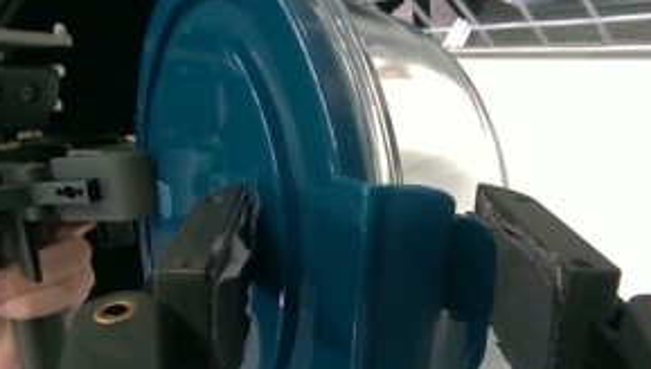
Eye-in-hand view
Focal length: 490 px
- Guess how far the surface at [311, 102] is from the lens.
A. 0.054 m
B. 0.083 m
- B
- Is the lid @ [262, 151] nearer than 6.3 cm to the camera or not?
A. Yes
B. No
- B
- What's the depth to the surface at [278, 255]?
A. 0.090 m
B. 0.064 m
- A
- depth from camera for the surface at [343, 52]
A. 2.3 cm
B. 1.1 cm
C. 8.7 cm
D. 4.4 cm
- C
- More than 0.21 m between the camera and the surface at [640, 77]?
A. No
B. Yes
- A
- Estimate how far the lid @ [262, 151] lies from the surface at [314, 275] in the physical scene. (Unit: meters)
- 0.026 m
